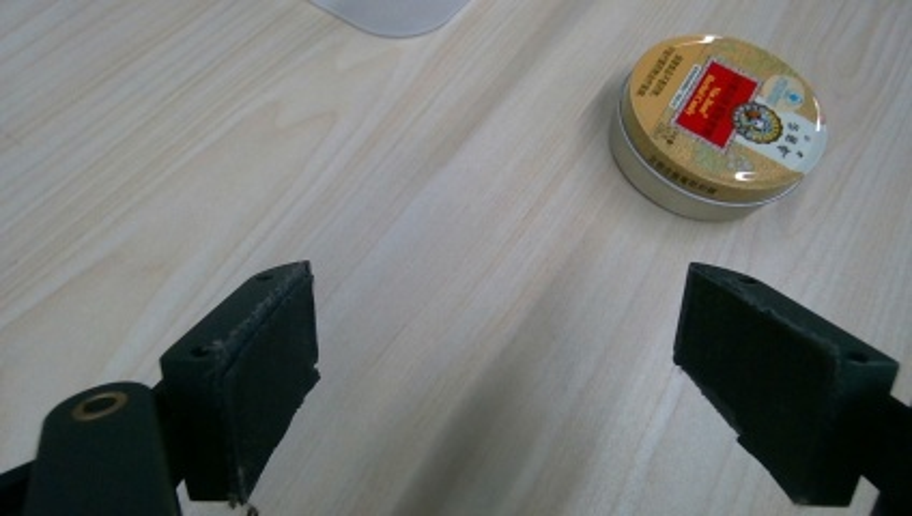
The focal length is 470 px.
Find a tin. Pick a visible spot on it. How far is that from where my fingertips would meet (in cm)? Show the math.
Where the fingertips would meet: at (495, 289), depth ≈ 11.4 cm
Tin: at (717, 127), depth ≈ 16.0 cm
Forward = object depth - fingertip depth = 16.0 - 11.4 = 4.6 cm
Right of the fingertips ≈ 8.0 cm
Down from the fingertips ≈ -5.2 cm
Distance = √(forward² + right² + down²) = √(4.6² + 8.0² + (-5.2)²) = 10.6 cm
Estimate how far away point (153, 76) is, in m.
0.18
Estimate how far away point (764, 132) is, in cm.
16.0
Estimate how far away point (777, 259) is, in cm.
16.8
